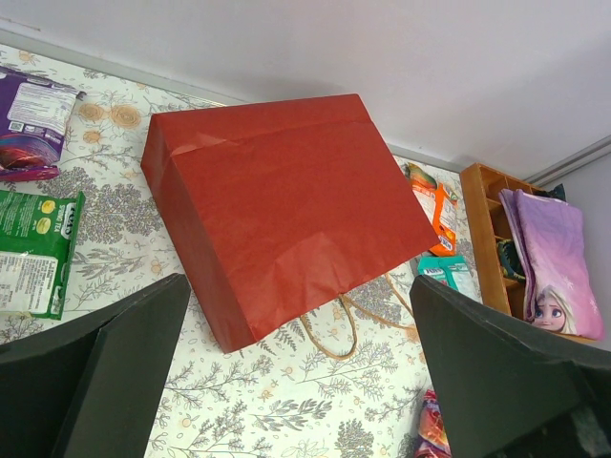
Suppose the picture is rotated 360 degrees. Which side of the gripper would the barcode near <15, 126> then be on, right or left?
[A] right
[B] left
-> [B]
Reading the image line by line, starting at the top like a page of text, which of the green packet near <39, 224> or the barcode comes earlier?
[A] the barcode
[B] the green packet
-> [A]
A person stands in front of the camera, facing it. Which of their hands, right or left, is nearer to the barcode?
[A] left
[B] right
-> [B]
